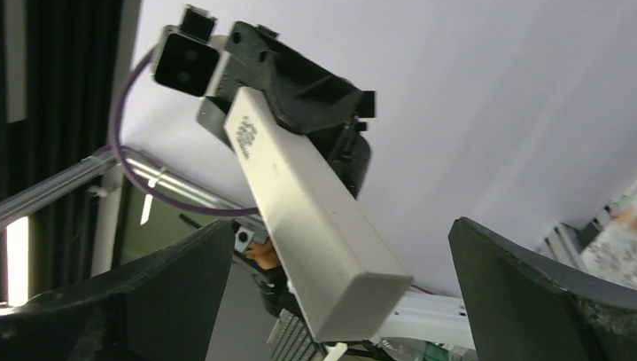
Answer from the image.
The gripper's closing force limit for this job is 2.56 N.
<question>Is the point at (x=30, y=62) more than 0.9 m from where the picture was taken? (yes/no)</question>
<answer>yes</answer>
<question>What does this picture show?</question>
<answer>It shows a tilted close-up from a gripper's camera of a long white box beside a black mechanical device, with a cluttered workspace behind.</answer>
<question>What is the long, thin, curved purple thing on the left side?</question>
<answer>A cable</answer>
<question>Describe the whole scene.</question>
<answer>A long white box is in the middle of the view, next to a black mechanical device with a purple cable. Dark gripper fingers show at the lower left and lower right edges. Behind them are a large pale surface, metal bars and some blurry clutter.</answer>
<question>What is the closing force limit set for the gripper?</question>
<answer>The closing force limit is 2.56 N.</answer>
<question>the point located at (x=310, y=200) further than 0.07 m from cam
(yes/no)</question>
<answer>yes</answer>
